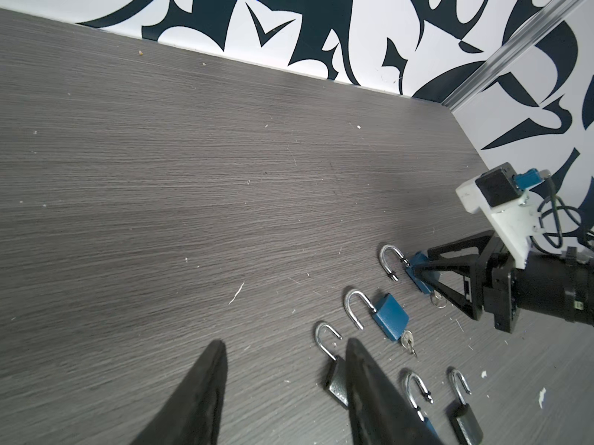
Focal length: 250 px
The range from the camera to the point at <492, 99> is 67.6 cm.
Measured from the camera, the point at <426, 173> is 50.1 cm away.
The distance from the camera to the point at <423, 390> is 29.0 cm.
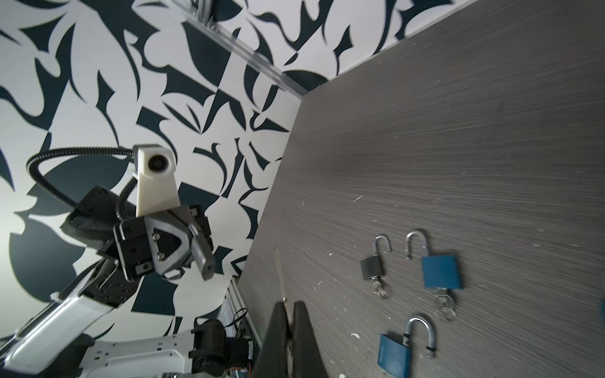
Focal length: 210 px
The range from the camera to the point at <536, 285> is 19.3 cm.
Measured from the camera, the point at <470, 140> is 27.9 cm away.
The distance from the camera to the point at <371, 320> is 31.1 cm.
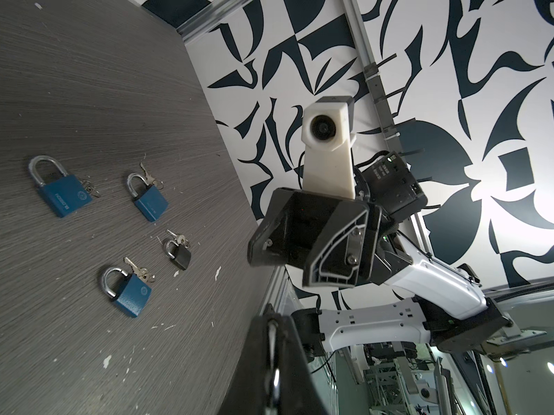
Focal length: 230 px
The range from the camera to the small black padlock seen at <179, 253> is 37.6 cm.
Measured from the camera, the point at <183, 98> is 55.1 cm away.
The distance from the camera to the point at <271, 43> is 65.2 cm.
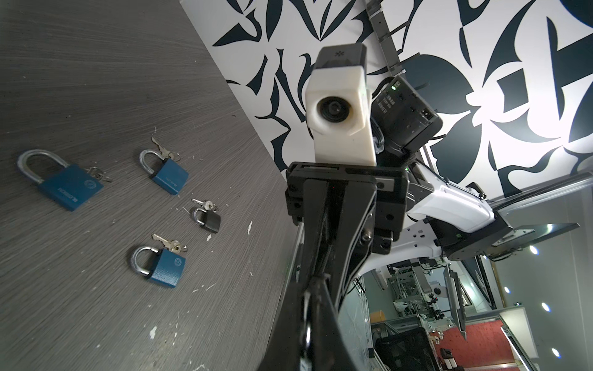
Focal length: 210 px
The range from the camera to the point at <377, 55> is 59.5 cm.
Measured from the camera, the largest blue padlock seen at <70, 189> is 21.4 cm away.
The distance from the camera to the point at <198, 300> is 30.1 cm.
